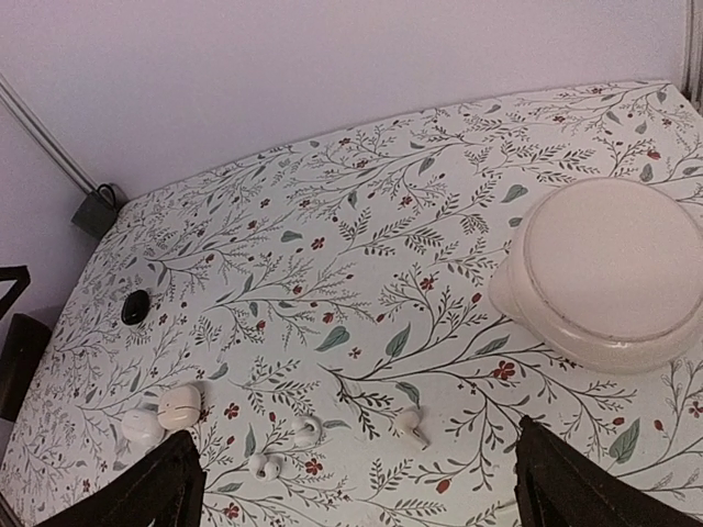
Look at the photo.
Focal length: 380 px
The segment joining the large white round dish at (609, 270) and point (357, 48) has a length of 40.8 centimeters.
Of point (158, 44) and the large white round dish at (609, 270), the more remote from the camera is point (158, 44).
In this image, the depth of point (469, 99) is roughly 48.0 centimeters.
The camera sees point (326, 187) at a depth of 47.6 centimeters.
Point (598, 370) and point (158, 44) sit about 67.8 centimeters from each other.
